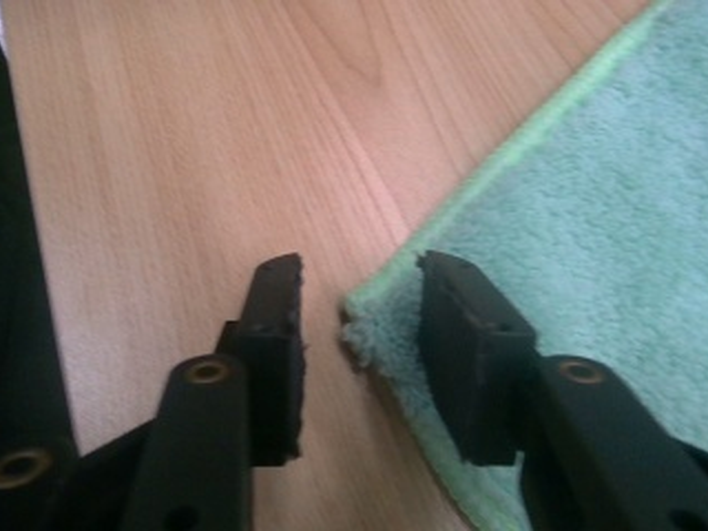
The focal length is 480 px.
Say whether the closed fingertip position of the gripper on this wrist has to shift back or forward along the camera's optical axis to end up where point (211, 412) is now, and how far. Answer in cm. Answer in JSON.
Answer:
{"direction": "back", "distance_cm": 5.2}

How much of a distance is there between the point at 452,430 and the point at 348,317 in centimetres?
4.1

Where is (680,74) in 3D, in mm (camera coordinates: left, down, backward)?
(-93, -55, -144)

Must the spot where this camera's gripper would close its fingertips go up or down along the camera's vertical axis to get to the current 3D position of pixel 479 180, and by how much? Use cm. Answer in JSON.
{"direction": "up", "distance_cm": 2.9}

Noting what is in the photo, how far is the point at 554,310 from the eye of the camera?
11.8cm

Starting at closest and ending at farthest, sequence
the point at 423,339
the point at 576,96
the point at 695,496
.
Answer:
the point at 695,496
the point at 423,339
the point at 576,96

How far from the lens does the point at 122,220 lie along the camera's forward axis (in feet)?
0.400

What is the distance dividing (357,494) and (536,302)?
0.200 ft

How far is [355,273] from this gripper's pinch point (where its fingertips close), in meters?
0.008

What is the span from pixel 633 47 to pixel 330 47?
0.293 feet

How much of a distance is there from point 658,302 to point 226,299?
0.340 ft

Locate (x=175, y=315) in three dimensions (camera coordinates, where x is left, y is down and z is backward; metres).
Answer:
(0.043, 0.012, -0.114)

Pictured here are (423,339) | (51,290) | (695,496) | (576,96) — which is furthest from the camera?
(576,96)

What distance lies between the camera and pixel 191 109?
13.4 cm

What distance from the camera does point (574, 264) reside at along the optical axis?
0.122 metres

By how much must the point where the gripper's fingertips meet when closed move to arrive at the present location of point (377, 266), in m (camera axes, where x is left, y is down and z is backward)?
(-0.005, -0.006, -0.007)

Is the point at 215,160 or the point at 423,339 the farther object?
the point at 215,160

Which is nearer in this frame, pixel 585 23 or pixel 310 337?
pixel 310 337

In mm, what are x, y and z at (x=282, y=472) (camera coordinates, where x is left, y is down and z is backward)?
(16, 45, -104)

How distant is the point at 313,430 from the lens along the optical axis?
0.107 m

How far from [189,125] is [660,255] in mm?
128

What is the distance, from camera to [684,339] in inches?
4.60

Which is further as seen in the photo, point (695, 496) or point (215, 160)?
point (215, 160)

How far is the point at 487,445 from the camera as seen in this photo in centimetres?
7.6

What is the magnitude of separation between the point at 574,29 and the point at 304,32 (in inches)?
3.20

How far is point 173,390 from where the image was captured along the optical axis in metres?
0.064

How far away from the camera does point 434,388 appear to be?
0.296 feet
